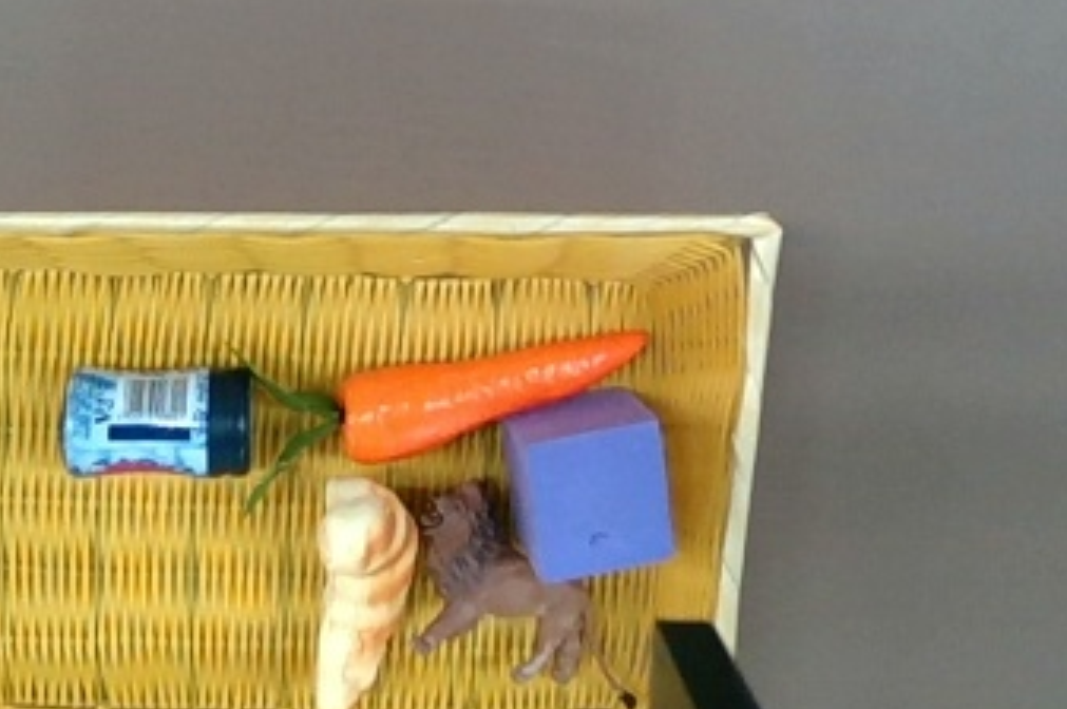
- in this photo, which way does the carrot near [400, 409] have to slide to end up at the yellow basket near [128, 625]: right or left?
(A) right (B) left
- (B) left
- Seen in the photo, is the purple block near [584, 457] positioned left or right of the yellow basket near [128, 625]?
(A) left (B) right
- (B) right
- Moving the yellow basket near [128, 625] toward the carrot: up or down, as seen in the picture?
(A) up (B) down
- (A) up
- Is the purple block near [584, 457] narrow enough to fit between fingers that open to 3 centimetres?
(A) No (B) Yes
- (A) No
